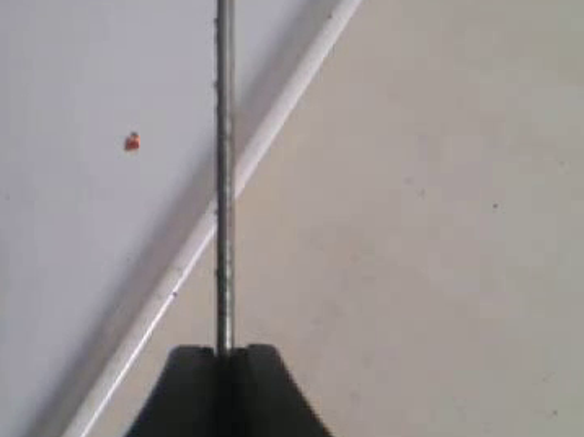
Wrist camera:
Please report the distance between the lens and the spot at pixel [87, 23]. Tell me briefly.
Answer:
Seen from the camera, the spot at pixel [87, 23] lies at a depth of 29.0 cm.
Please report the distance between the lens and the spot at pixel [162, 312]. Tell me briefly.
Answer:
Seen from the camera, the spot at pixel [162, 312] lies at a depth of 26.8 cm.
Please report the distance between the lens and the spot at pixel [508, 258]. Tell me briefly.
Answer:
Seen from the camera, the spot at pixel [508, 258] lies at a depth of 26.4 cm.
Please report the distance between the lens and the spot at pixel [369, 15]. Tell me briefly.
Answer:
Seen from the camera, the spot at pixel [369, 15] lies at a depth of 28.3 cm.
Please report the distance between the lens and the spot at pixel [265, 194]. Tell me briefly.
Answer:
Seen from the camera, the spot at pixel [265, 194] lies at a depth of 27.3 cm.
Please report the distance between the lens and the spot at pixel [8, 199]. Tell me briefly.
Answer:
Seen from the camera, the spot at pixel [8, 199] lies at a depth of 27.9 cm.
